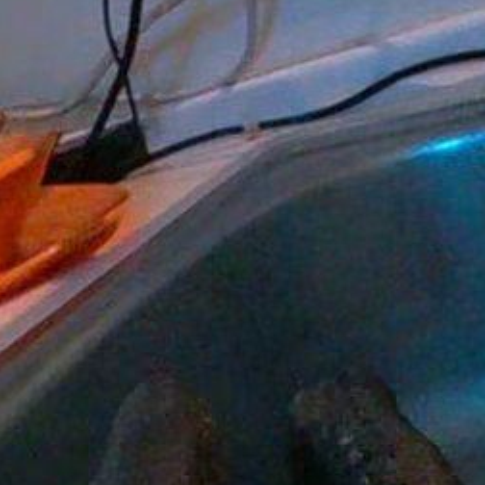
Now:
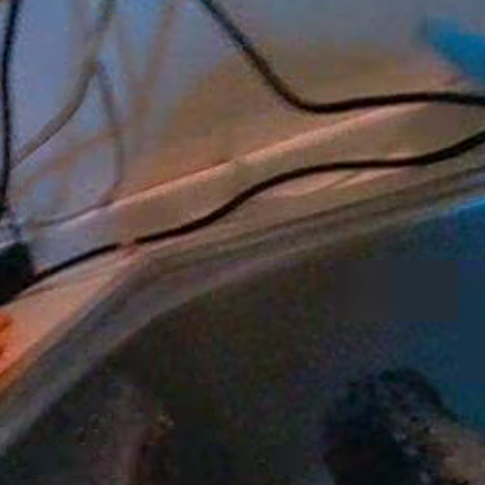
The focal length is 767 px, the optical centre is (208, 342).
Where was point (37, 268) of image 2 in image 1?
[151, 148]
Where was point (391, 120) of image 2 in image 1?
out of view
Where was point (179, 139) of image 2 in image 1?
[321, 14]
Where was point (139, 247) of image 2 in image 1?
[262, 132]
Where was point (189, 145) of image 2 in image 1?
[331, 21]
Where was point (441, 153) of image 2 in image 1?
out of view
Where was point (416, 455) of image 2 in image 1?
on the gripper
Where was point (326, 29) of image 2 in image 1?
out of view
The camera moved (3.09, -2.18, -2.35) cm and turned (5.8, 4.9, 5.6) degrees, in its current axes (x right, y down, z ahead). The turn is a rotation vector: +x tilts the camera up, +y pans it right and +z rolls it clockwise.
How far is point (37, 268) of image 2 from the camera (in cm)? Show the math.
Same point in image 1: (151, 148)
Lens distortion: small
Without the rotation = (151, 148) rotated by (-5.8, -4.9, -5.6) degrees = (71, 237)
Parallax in x = 71 - 37 = 34 px
Pixels from centre = 71 - 208 = -137 px
Depth = (focal length × move right - pixels from centre × move ahead) / parallax = (767 × 3.09 - (-137) × (-2.35)) / 34 = (2370.03 - 321.95) / 34 = 2048.08 / 34 = 60.2 cm
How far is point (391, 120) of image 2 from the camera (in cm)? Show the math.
Same point in image 1: out of view, so can't triangulate
Estimated depth ≈ 45.7 cm
